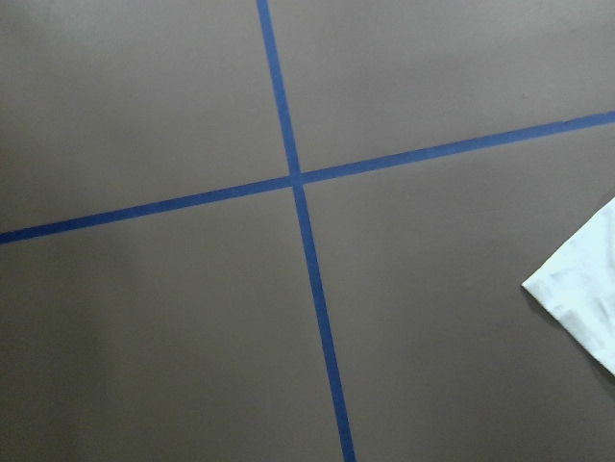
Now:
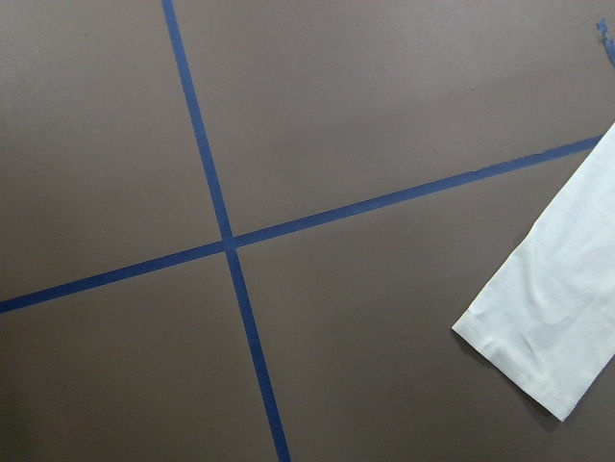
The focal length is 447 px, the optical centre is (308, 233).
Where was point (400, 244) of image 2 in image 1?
[475, 193]
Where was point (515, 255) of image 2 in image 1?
[601, 214]
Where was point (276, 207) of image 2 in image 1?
[347, 145]
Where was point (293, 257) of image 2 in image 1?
[361, 198]
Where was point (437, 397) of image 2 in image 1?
[499, 352]
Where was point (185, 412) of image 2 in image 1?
[243, 340]
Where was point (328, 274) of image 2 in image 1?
[395, 218]
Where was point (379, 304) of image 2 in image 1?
[446, 253]
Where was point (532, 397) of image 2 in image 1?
[601, 364]
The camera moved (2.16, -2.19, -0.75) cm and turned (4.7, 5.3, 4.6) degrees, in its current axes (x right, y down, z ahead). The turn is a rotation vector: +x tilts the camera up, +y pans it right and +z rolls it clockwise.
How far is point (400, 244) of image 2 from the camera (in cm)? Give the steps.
Same point in image 1: (475, 193)
Lens distortion: small
With the camera's turn undone = (475, 193) rotated by (-4.7, -5.3, -4.6) degrees = (427, 219)
Shift in x = 427 - 400 = 27 px
Pixels from centre = 427 - 308 = 119 px
Depth = (focal length * move right - pixels from centre * move ahead) / shift = (447 * 2.16 - 119 * (-0.75)) / 27 = (965.52 - (-89.25)) / 27 = 1054.77 / 27 = 39.1 cm
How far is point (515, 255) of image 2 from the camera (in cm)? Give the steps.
Same point in image 1: (601, 214)
Lens distortion: small
With the camera's turn undone = (601, 214) rotated by (-4.7, -5.3, -4.6) degrees = (544, 230)
Shift in x = 544 - 515 = 29 px
Pixels from centre = 544 - 308 = 236 px
Depth = (focal length * move right - pixels from centre * move ahead) / shift = (447 * 2.16 - 236 * (-0.75)) / 29 = (965.52 - (-177)) / 29 = 1142.52 / 29 = 39.4 cm
